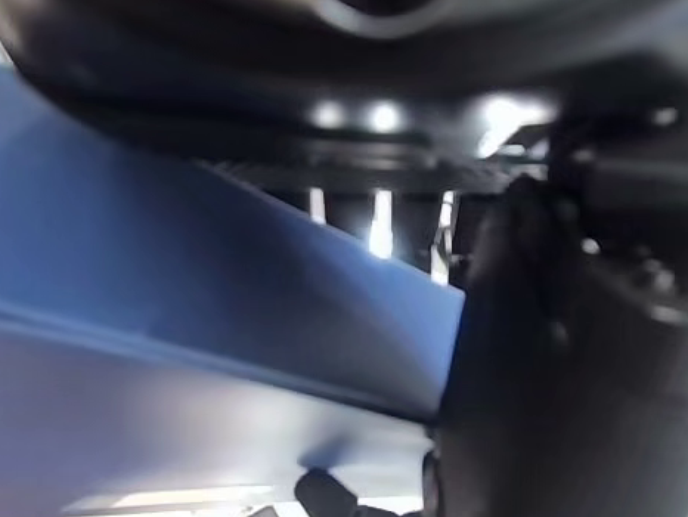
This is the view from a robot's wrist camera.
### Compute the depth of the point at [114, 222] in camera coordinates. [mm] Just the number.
70

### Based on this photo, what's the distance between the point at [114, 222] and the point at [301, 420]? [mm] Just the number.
51

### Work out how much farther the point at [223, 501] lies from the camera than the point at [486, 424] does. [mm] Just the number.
96

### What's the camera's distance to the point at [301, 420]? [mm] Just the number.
91

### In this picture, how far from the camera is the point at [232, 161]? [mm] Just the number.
64

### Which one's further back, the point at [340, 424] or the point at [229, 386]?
point at [340, 424]

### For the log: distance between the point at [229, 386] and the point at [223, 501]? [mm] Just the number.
108

